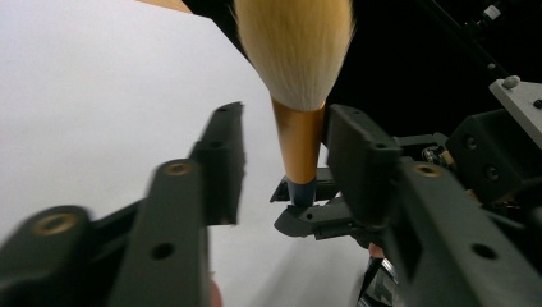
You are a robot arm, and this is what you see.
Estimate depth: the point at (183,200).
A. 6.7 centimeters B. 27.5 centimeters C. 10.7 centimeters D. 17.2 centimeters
A. 6.7 centimeters
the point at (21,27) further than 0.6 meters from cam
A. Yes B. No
B. No
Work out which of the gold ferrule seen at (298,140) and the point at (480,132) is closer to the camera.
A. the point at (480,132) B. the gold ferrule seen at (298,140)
B. the gold ferrule seen at (298,140)
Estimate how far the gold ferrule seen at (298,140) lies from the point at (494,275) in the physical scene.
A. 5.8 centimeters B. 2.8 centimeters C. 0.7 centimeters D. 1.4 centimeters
A. 5.8 centimeters
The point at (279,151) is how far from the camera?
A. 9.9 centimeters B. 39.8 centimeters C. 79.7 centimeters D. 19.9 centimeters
B. 39.8 centimeters
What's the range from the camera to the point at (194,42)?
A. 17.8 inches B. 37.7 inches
A. 17.8 inches
